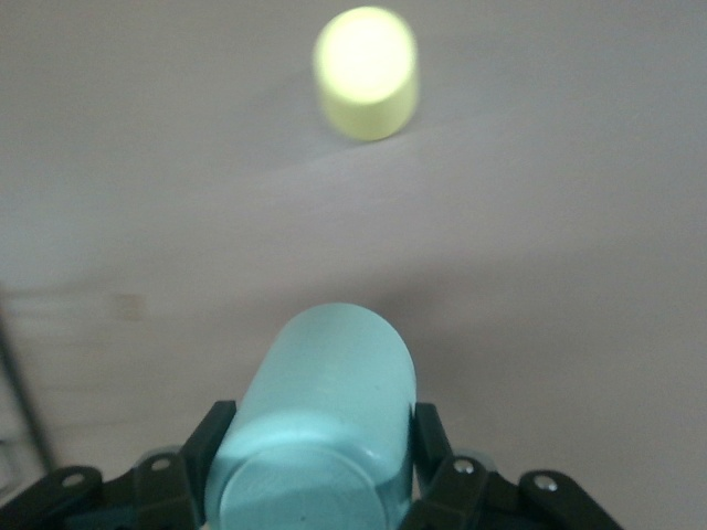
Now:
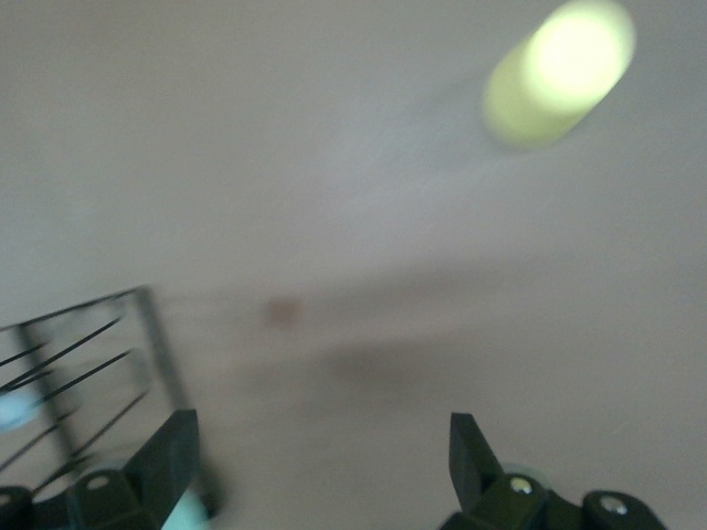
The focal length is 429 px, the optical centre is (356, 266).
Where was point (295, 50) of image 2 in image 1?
[132, 41]
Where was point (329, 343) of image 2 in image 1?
[174, 339]
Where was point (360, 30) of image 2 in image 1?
[196, 23]
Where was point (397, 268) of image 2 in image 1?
[238, 263]
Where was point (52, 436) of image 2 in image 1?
out of view
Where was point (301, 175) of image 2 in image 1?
[140, 168]
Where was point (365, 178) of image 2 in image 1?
[204, 172]
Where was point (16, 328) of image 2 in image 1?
out of view
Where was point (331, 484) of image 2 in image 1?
hidden
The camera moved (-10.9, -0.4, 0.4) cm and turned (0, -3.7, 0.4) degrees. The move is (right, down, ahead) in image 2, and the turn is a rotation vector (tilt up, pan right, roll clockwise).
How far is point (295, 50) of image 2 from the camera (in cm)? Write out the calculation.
Match in image 1: (132, 41)
Lens distortion: small
Without the rotation = (132, 41) rotated by (0, 3.7, -0.4) degrees = (165, 49)
Parallax in x = 165 − 295 = -130 px
Pixels from centre = 165 − 356 = -191 px
Depth = (focal length × move right − pixels from centre × move ahead) ÷ parallax = (429 × (-10.9) − (-191) × 0.4) ÷ (-130) = (-4676.1 − (-76.4)) ÷ (-130) = -4599.7 ÷ (-130) = 35.4 cm
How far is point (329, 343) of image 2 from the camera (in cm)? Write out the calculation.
Match in image 1: (174, 339)
Lens distortion: small
Without the rotation = (174, 339) rotated by (0, 3.7, -0.4) degrees = (206, 338)
Parallax in x = 206 − 329 = -123 px
Pixels from centre = 206 − 356 = -150 px
Depth = (focal length × move right − pixels from centre × move ahead) ÷ parallax = (429 × (-10.9) − (-150) × 0.4) ÷ (-123) = (-4676.1 − (-60)) ÷ (-123) = -4616.1 ÷ (-123) = 37.5 cm
